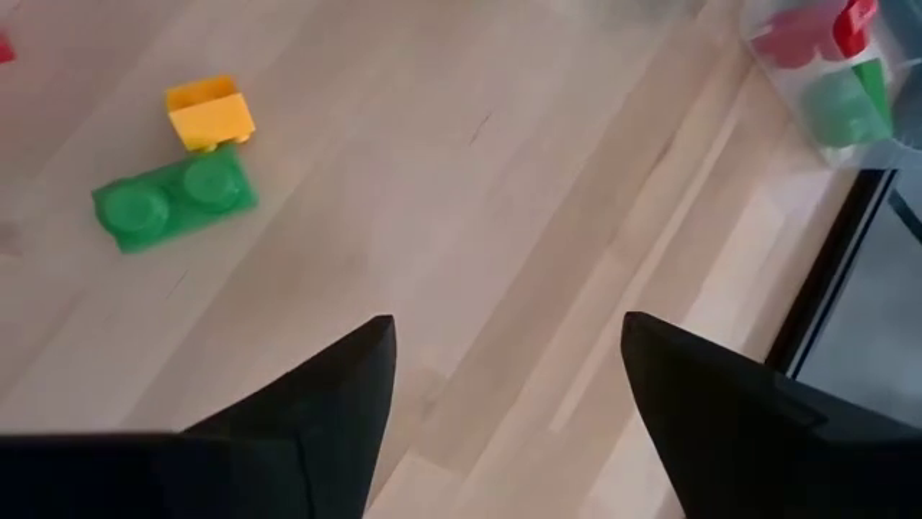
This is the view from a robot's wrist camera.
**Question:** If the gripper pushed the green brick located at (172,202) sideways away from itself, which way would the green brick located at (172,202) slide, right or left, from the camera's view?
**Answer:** Left

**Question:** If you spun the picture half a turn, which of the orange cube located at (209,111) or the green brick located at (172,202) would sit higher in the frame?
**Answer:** The green brick

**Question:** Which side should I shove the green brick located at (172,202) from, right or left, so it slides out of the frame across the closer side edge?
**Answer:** Right

